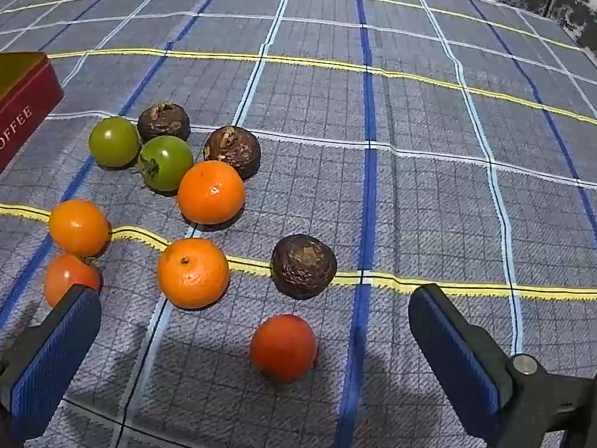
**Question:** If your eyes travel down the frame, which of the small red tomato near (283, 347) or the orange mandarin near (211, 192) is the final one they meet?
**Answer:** the small red tomato

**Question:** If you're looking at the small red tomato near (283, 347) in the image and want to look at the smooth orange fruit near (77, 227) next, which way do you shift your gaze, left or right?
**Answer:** left

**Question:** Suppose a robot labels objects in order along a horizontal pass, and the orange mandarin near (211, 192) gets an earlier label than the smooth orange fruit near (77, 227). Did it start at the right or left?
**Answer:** right

